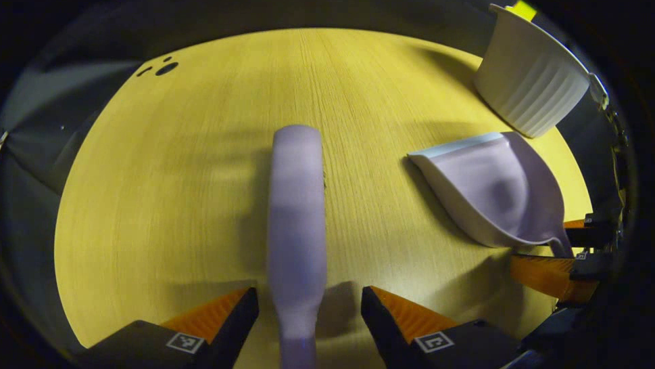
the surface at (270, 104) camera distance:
23 centimetres
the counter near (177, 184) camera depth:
17 centimetres
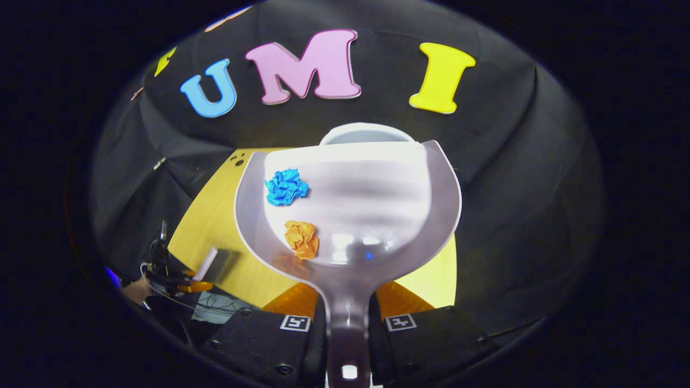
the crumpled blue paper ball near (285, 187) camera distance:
16 centimetres
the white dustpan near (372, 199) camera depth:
16 centimetres
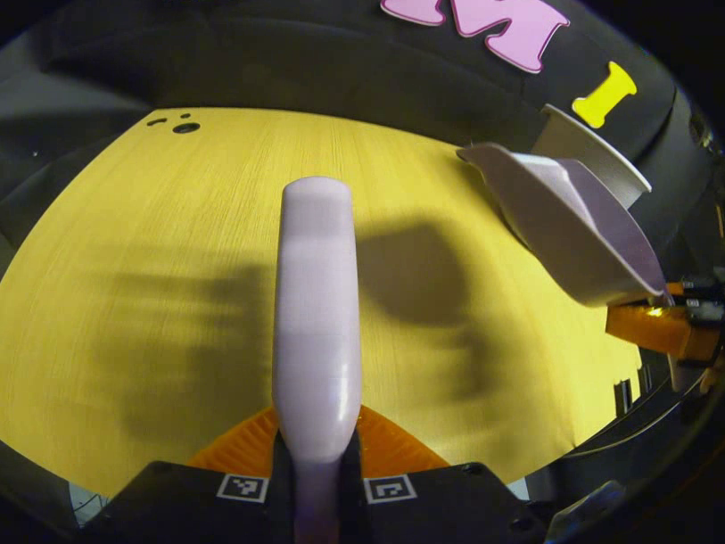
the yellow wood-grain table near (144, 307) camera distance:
19 centimetres
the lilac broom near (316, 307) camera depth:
12 centimetres
